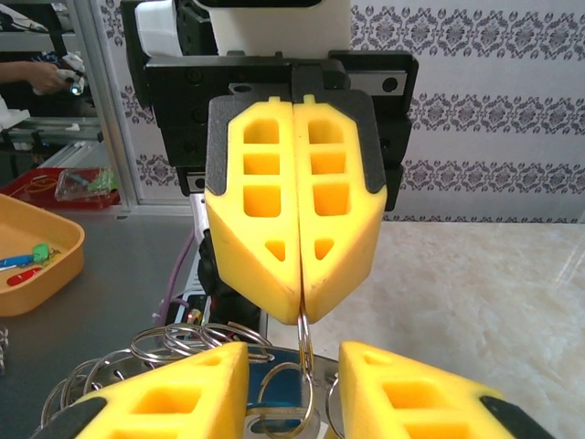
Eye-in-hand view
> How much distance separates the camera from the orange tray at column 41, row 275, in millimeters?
480 mm.
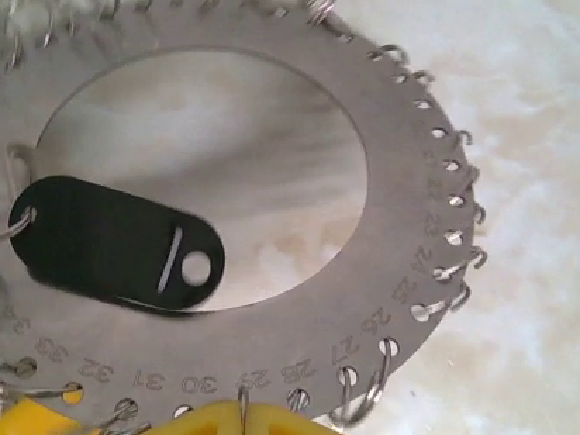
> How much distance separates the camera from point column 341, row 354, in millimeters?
125 mm.
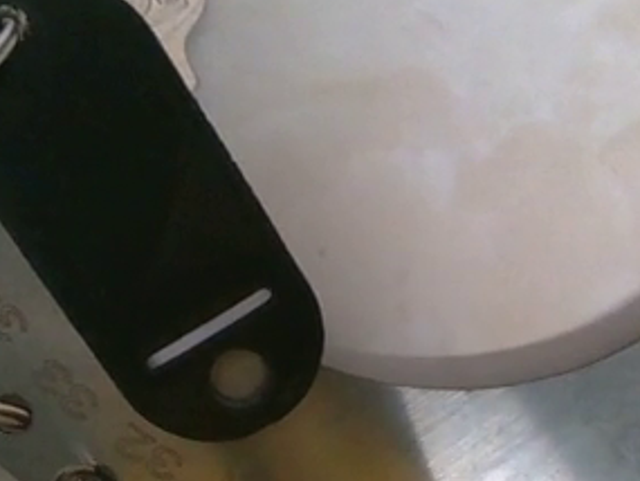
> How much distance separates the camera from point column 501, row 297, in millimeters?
102 mm.
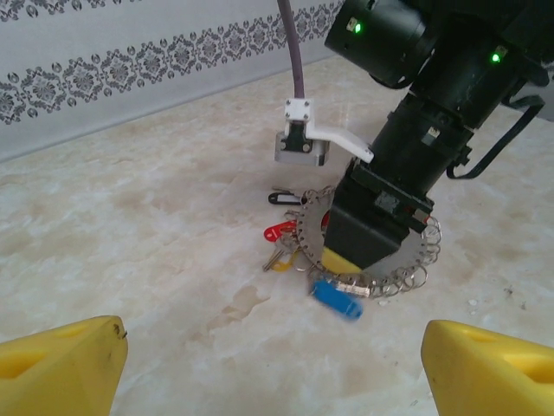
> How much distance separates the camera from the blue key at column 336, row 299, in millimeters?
303 mm.
